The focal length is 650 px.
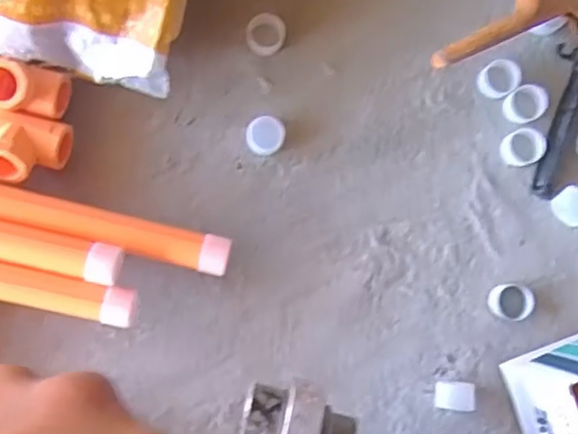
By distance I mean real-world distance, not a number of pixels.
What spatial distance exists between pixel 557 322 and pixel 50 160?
0.401m

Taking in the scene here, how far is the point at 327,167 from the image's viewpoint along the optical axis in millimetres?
505

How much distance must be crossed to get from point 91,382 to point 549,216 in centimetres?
43.6

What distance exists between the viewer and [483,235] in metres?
0.509

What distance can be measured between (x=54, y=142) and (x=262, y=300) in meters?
0.193

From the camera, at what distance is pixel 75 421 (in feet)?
0.497

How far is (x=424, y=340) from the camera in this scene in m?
0.500

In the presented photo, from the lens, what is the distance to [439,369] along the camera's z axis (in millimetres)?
500

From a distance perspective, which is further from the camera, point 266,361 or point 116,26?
point 266,361

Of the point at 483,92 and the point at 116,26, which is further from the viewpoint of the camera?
the point at 483,92

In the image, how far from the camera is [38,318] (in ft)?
1.550

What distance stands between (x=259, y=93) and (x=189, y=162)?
7.8 cm

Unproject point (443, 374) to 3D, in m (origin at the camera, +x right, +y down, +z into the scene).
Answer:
(0.119, 0.121, 0.501)

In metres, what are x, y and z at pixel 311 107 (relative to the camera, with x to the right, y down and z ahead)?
(0.017, -0.086, 0.507)

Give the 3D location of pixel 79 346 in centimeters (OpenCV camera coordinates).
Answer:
(-15.7, 9.7, 48.1)

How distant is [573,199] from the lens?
0.499 metres

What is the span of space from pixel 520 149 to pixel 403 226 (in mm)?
111

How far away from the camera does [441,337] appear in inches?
19.71

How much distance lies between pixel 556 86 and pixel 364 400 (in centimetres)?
28.9

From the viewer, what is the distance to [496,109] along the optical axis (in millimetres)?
512

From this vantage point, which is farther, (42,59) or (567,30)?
(567,30)
